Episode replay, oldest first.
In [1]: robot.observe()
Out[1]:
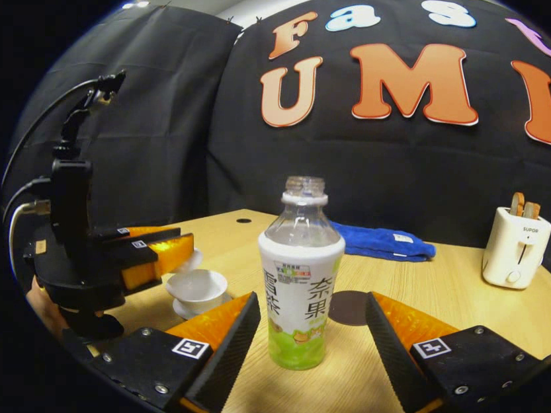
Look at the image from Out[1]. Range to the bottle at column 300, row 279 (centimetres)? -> 12.8 cm
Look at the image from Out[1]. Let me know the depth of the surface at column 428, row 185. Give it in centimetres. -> 39.8 cm
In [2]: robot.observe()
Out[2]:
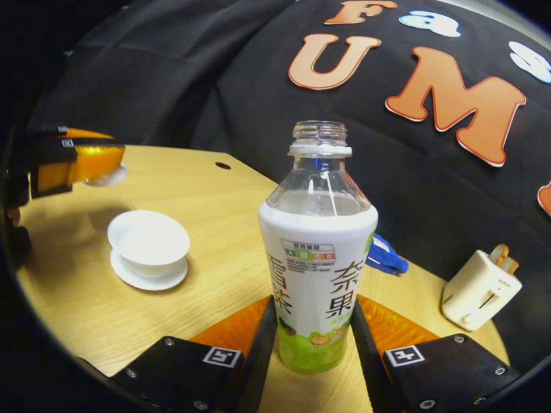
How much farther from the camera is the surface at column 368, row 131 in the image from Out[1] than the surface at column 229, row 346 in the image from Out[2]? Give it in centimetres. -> 38.8 cm
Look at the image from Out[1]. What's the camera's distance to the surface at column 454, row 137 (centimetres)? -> 32.4 cm
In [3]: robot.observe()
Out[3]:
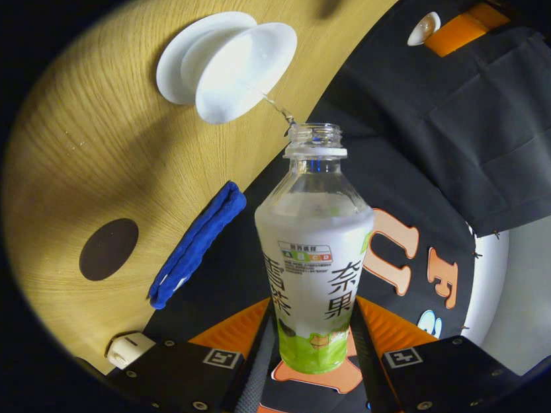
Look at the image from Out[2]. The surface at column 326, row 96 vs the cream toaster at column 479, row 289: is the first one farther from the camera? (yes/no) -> Yes
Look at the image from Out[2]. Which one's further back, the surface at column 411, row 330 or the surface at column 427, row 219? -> The surface at column 427, row 219
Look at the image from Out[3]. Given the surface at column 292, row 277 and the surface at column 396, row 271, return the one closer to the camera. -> The surface at column 292, row 277
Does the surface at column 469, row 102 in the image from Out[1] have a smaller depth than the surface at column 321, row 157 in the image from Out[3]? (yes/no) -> No
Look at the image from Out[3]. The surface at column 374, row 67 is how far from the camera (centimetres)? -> 56.9 cm
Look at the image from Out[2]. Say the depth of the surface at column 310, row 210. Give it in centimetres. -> 8.5 cm
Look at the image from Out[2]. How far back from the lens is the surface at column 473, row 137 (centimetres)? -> 28.9 cm
